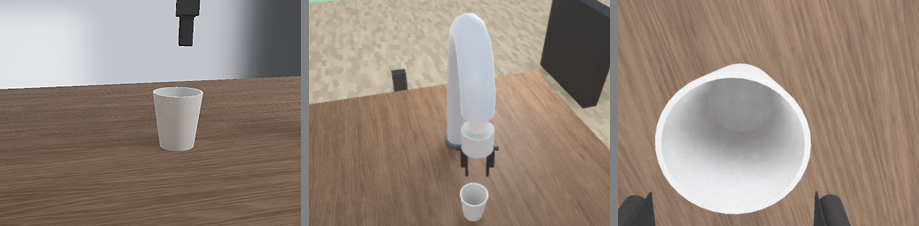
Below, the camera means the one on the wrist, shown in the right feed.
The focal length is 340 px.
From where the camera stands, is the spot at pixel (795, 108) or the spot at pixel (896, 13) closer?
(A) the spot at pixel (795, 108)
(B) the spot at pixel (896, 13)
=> (A) the spot at pixel (795, 108)
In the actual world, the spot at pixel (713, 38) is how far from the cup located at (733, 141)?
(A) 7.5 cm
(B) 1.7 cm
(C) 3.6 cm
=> (A) 7.5 cm
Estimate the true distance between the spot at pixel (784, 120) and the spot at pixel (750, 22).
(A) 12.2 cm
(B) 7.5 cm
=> (B) 7.5 cm
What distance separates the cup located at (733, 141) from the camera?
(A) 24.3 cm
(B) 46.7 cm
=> (A) 24.3 cm
